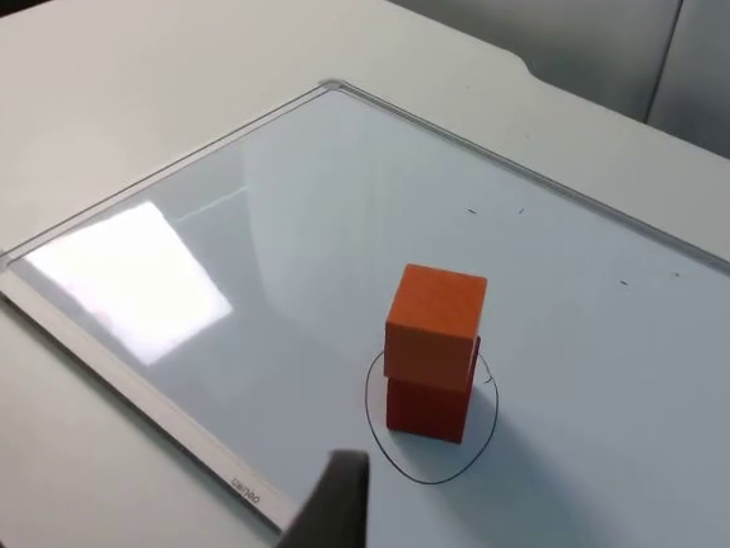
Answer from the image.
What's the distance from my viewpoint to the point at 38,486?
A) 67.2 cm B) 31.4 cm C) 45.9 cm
C)
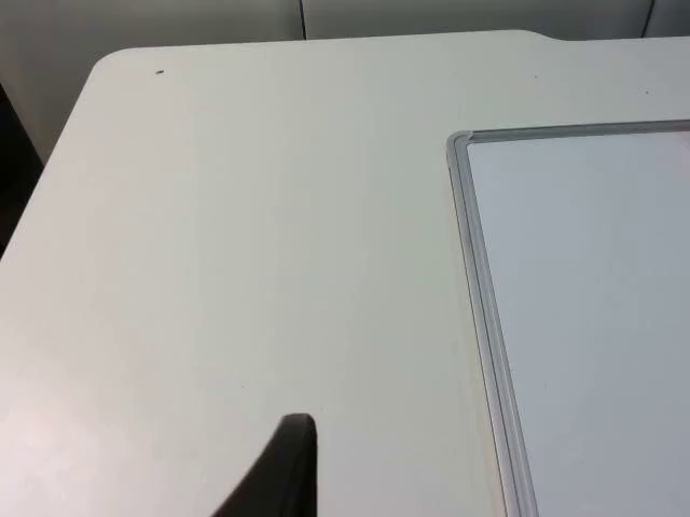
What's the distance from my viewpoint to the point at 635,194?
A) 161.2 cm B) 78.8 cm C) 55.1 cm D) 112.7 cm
C)
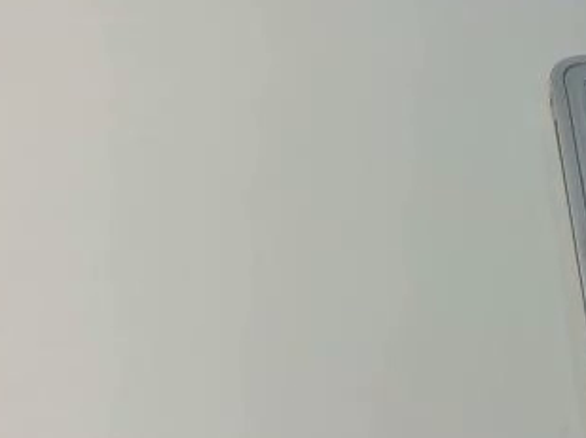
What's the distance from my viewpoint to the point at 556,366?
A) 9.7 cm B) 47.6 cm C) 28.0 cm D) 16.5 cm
B)
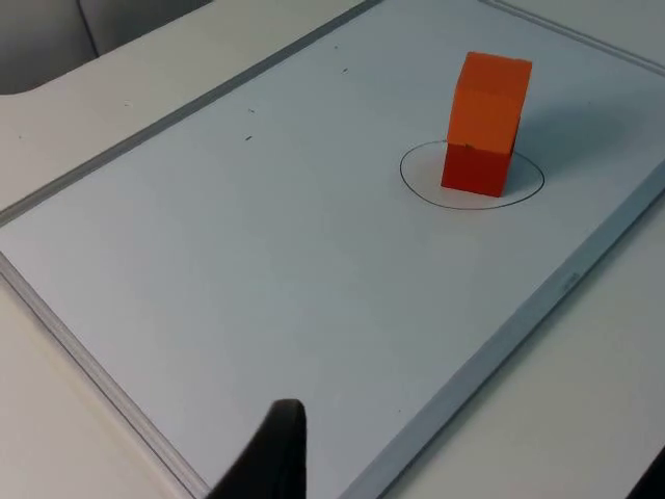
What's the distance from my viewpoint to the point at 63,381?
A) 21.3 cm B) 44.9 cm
B)
